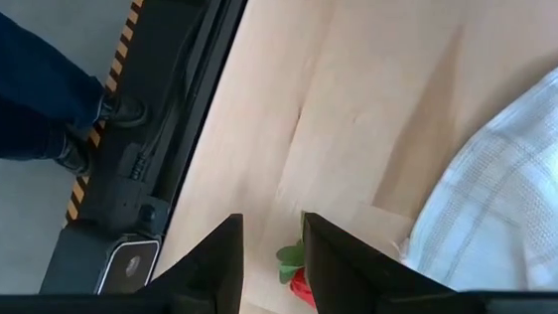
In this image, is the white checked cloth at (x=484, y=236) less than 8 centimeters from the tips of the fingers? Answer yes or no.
no
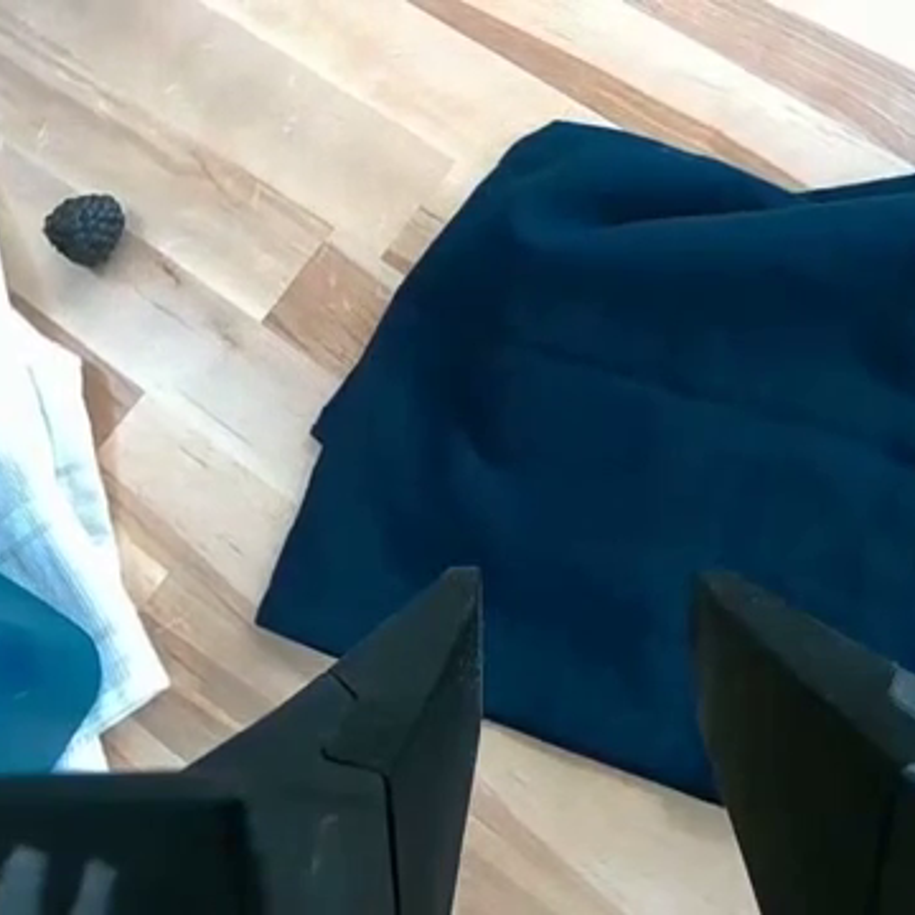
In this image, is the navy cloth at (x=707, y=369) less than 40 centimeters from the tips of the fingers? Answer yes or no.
yes
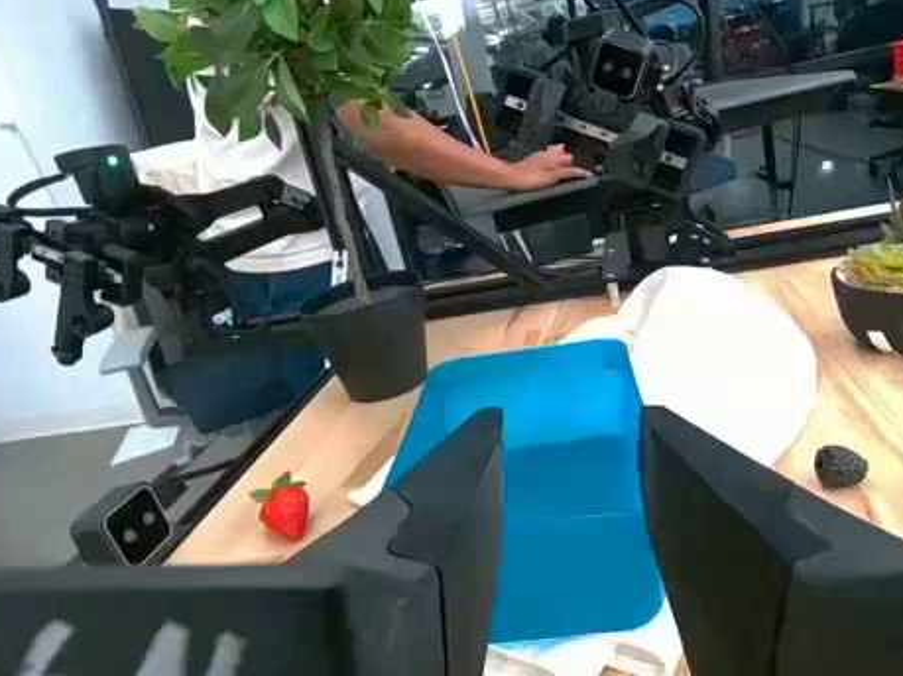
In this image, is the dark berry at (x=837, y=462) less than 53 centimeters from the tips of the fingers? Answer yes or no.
yes
